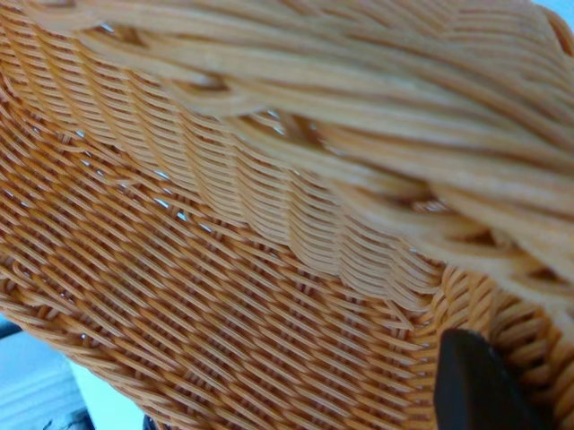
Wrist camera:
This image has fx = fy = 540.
camera depth of point (569, 367): 8.2 centimetres
